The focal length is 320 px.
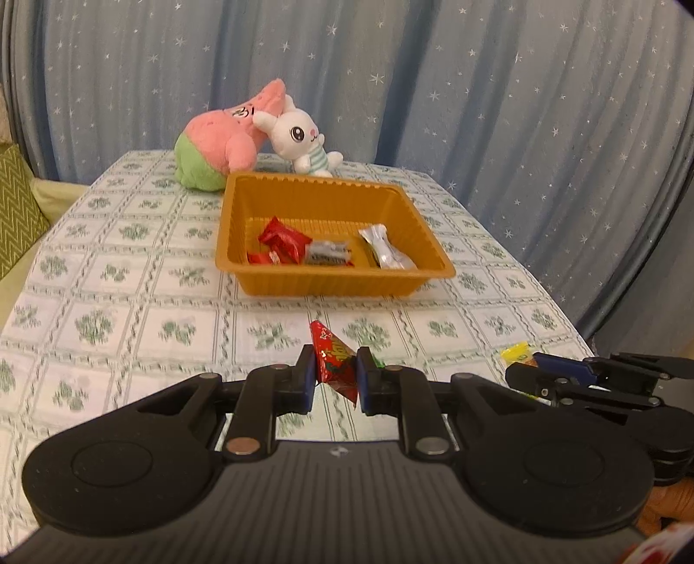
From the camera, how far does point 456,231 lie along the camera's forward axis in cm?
59.3

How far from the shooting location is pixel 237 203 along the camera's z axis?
1.349 ft

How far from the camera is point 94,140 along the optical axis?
81.7 cm

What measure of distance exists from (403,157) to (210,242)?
0.65m

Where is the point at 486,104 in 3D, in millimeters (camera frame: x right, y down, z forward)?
(428, -493, 776)

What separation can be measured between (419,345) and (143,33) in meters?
1.04

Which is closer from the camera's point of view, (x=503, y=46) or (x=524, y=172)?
(x=503, y=46)

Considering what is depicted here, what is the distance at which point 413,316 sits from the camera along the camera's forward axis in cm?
39.1

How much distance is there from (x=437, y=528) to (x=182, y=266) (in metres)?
0.40

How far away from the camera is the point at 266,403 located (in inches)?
3.06

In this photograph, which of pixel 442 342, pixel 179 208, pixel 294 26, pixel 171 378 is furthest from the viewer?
pixel 294 26

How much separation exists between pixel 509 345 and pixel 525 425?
371 mm

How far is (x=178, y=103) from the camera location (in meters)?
0.75

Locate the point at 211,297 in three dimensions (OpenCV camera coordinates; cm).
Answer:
(-14.4, 2.6, 34.7)

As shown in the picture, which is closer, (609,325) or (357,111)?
(357,111)

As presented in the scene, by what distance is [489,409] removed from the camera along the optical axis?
0.07 m

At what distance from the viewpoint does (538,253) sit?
43.41 inches

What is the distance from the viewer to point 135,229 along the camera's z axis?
0.40 metres

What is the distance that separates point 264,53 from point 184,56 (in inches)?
9.31

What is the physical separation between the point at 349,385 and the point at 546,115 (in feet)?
3.23

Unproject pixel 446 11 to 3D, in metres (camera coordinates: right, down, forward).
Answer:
(0.278, -0.682, 0.594)

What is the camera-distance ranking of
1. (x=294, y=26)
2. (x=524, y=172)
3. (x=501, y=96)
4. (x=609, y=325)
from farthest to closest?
(x=609, y=325), (x=524, y=172), (x=501, y=96), (x=294, y=26)

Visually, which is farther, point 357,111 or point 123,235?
point 357,111
